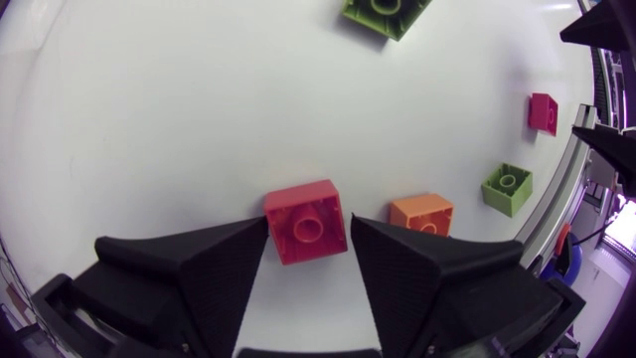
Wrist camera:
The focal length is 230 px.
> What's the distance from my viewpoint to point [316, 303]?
13.6 centimetres
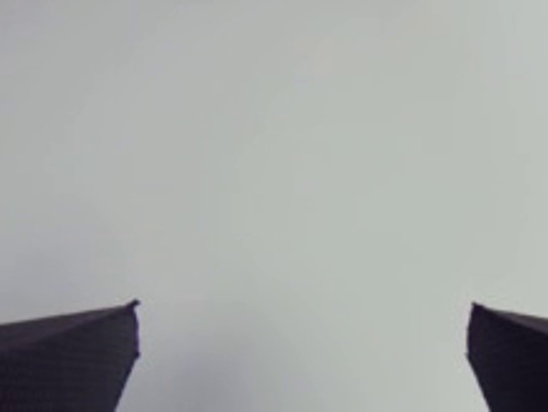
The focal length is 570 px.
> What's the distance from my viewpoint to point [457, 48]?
31.9 centimetres
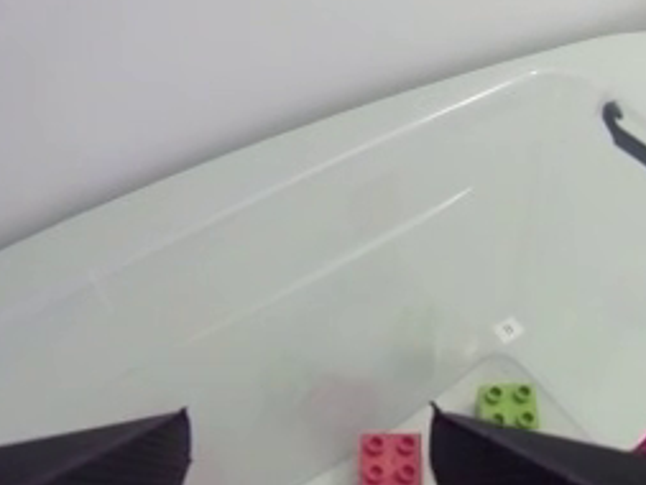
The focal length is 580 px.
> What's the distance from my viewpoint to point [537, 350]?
33.6 centimetres
